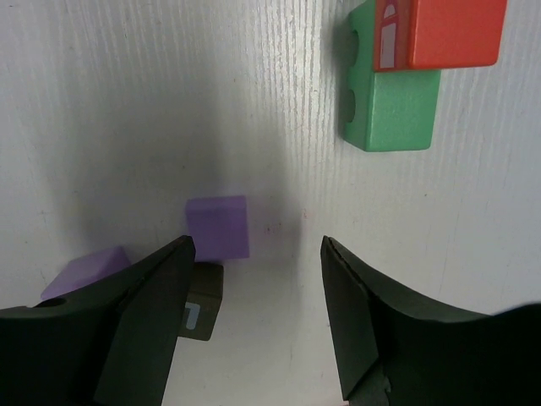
* **object width the purple block at (216, 220):** 2.8 centimetres.
* **Euclidean the green block at (395, 101)–the red block at (421, 34):** 3.7 centimetres.
